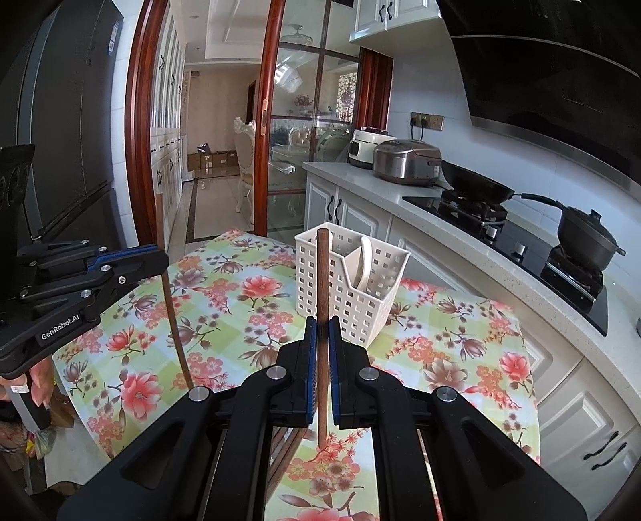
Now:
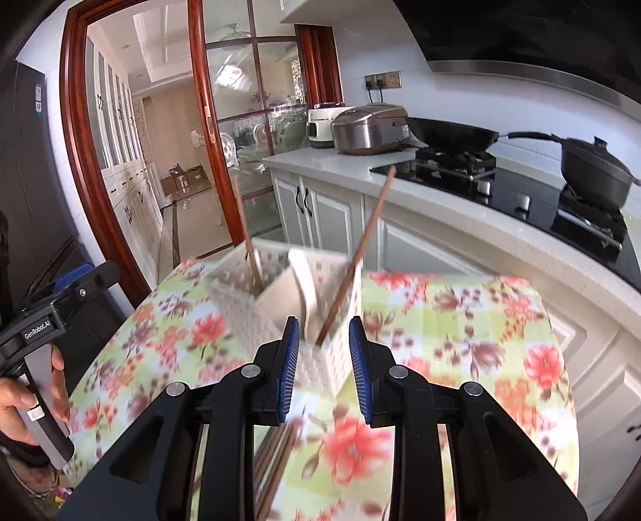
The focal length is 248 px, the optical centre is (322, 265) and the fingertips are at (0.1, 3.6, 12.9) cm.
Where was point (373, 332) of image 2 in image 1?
[394, 314]
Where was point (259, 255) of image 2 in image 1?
[332, 235]
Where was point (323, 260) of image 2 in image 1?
[382, 248]
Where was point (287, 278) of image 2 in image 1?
[356, 254]
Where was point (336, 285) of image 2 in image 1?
[386, 267]
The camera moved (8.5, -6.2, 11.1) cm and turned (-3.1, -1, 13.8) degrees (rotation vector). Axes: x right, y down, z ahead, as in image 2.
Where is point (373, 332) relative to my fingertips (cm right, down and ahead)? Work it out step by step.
In image 1: (394, 314)
Lens distortion: small
Without the rotation = (394, 314) rotated by (3.1, 1, -13.8) degrees = (406, 282)
Shift in y = 282 - 332 = -50 px
Pixels from centre = 282 - 265 = 17 px
Depth = (focal length × move down - pixels from centre × move ahead) / shift = (248 × (-6.2) - 17 × 11.1) / (-50) = (-1537.6 - 188.7) / (-50) = -1726.3 / (-50) = 34.5 cm
Right of the camera ≈ 7.4 cm
Down from the camera ≈ 9.8 cm
Offset = (right, down, depth) - fingertips = (7.4, 9.8, 34.5) - (0.1, 3.6, 12.9) = (7.3, 6.2, 21.6) cm
Would the fingertips close on that exact spot? no
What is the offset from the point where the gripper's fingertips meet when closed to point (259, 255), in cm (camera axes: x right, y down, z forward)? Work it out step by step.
In image 1: (332, 235)
Lens distortion: small
Without the rotation = (332, 235) rotated by (3.1, 1, -13.8) degrees = (327, 219)
Shift in x = 327 - 259 = 68 px
Pixels from centre = 327 - 322 = 5 px
Depth = (focal length × move right - pixels from centre × move ahead) / shift = (248 × 8.5 - 5 × 11.1) / 68 = (2108 - 55.5) / 68 = 2052.5 / 68 = 30.2 cm
Right of the camera ≈ -7.9 cm
Down from the camera ≈ -1.2 cm
Offset = (right, down, depth) - fingertips = (-7.9, -1.2, 30.2) - (0.1, 3.6, 12.9) = (-8.0, -4.8, 17.3) cm
Would the fingertips close on that exact spot? no
